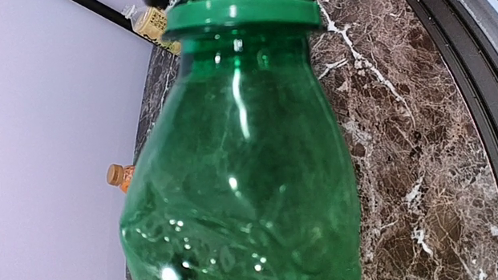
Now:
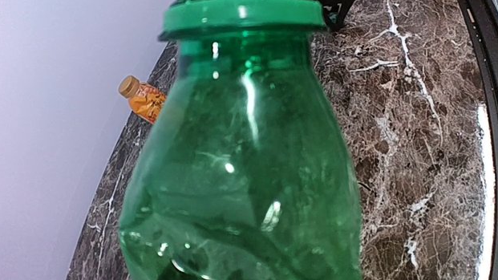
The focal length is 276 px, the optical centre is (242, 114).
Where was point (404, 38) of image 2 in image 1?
[344, 31]
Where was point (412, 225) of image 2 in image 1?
[413, 216]
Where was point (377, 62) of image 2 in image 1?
[326, 67]
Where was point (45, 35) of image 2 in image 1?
[25, 151]
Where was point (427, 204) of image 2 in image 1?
[420, 189]
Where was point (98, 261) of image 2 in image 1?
out of view
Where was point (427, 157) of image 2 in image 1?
[404, 144]
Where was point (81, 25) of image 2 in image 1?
[54, 129]
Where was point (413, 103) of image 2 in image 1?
[374, 95]
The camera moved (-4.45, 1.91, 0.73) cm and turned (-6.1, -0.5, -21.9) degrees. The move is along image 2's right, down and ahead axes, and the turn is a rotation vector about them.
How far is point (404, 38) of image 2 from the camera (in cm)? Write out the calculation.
Same point in image 1: (344, 31)
Lens distortion: too large to triangulate
Depth by eye ~ 32.9 cm
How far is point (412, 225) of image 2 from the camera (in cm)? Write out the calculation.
Same point in image 1: (413, 216)
Lens distortion: too large to triangulate
Depth by eye ~ 21.6 cm
